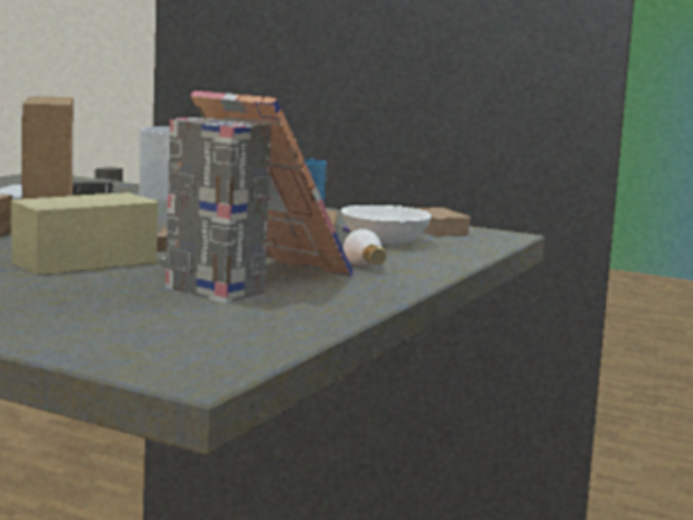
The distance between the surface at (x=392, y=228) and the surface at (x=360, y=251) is 105 millimetres.
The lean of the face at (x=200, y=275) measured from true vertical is 0°.
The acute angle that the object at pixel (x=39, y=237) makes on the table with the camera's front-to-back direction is 49°.
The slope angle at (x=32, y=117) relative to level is 90°.
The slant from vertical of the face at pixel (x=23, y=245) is 0°.
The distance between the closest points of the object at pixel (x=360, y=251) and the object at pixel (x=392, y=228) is 64 millimetres.
